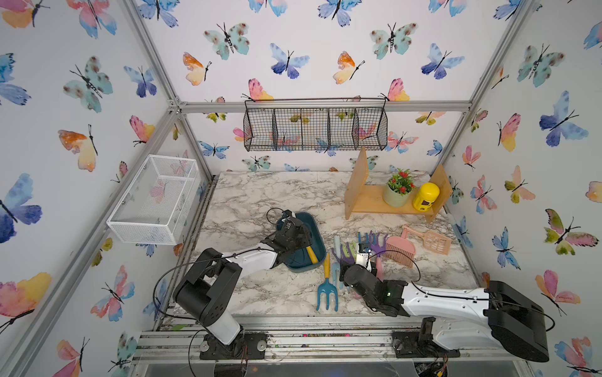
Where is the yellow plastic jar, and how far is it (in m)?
(429, 192), 0.923 m
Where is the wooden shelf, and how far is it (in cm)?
(360, 198), 104.7 cm
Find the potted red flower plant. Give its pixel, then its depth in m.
(399, 188), 0.921 m
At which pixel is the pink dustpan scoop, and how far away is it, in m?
(441, 244), 0.982 m
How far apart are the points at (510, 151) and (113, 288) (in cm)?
130.3
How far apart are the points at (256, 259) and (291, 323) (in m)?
0.38
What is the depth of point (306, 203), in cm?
112.4
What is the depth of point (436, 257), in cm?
95.0
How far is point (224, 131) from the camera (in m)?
1.06
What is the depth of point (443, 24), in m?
0.77
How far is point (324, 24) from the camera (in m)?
0.77
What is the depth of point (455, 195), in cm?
110.3
